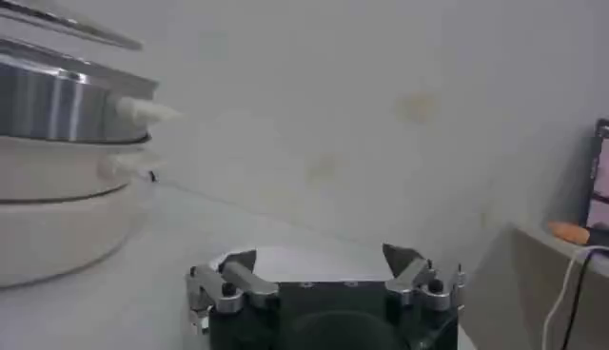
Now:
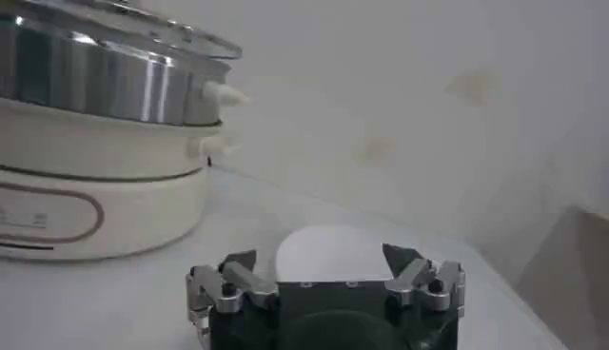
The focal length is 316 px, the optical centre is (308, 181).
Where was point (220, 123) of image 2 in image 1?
[146, 140]
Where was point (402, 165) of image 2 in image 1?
[351, 183]
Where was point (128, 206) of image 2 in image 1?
[32, 229]
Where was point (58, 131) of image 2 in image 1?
out of view
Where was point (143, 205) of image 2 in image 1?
[50, 227]
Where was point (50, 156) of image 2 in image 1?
out of view
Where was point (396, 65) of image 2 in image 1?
[345, 84]
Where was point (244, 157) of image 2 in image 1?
[192, 171]
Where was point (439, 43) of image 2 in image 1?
[385, 65]
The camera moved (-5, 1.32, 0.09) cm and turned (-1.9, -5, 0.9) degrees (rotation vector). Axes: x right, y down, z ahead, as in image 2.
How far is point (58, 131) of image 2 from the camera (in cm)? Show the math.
Match in image 1: out of view, so can't triangulate
Depth by eye ≈ 26.0 cm
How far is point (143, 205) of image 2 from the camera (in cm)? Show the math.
Match in image 1: (50, 227)
Lens distortion: small
Corrected for the turn = (50, 227) rotated by (1.9, 5, -0.9) degrees = (95, 217)
Parallax in x = 95 - 143 = -48 px
Pixels from centre = 95 - 308 = -213 px
Depth = (focal length · move right - pixels from centre · move ahead) / parallax = (316 · (-5) - (-213) · 0.09) / (-48) = (-1580 - (-19.17)) / (-48) = -1560.83 / (-48) = 32.5 cm
